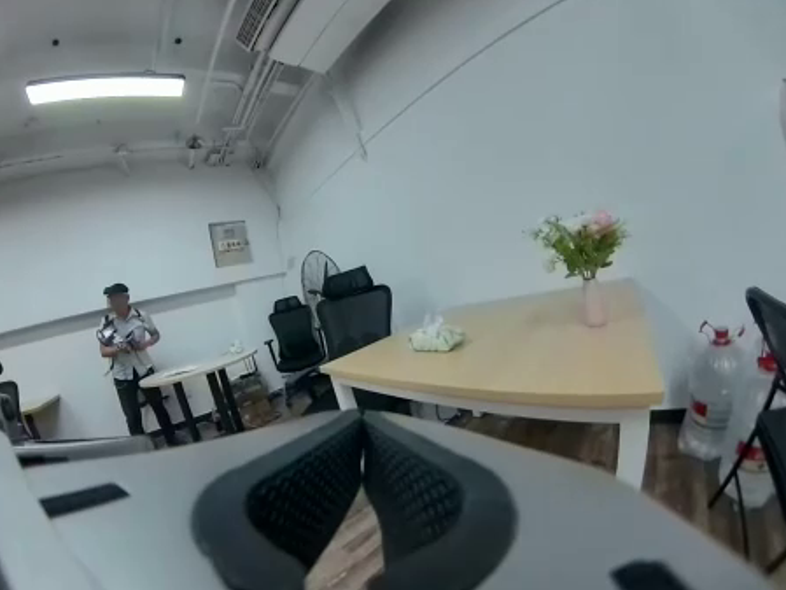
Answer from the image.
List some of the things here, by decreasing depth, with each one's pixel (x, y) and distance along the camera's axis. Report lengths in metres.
1. black office chair: [300, 349], 2.994 m
2. framed wall picture: [230, 242], 2.954 m
3. electric fan: [315, 266], 2.200 m
4. black office chair: [354, 312], 1.664 m
5. small white table: [214, 370], 1.633 m
6. white tissue pack: [435, 335], 0.803 m
7. small white table: [524, 356], 0.571 m

